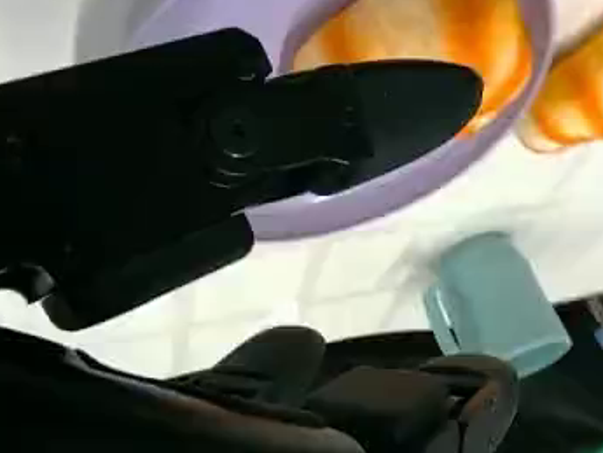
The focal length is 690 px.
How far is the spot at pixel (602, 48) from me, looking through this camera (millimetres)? approx. 333 millimetres
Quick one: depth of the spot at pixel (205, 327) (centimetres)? approx. 49.4 centimetres
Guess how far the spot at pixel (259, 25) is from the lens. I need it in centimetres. approx. 27.7 centimetres
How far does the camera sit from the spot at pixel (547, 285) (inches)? approx. 24.8 inches
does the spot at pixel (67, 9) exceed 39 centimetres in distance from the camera no
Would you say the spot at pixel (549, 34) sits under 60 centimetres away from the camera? yes
